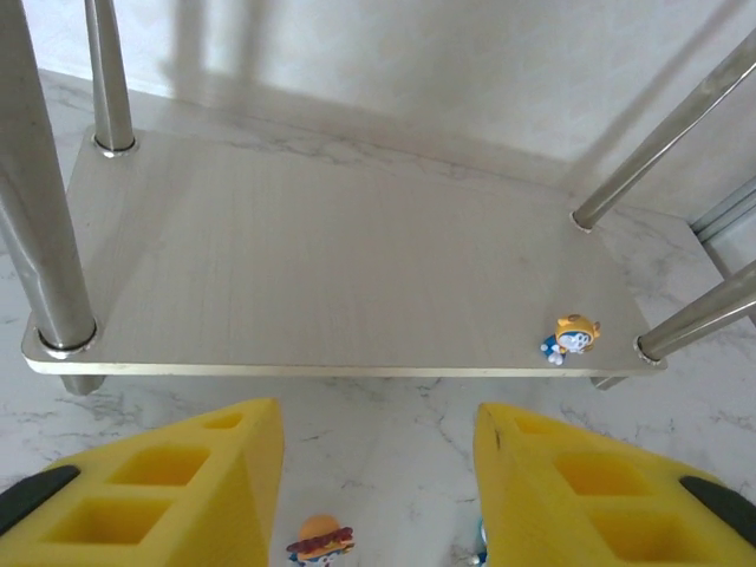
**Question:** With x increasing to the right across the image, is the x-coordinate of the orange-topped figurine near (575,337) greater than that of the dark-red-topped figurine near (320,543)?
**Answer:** Yes

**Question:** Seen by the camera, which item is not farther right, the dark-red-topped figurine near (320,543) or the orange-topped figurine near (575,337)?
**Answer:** The dark-red-topped figurine

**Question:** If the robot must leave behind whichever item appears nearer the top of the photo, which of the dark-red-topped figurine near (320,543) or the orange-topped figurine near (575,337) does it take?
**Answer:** The dark-red-topped figurine

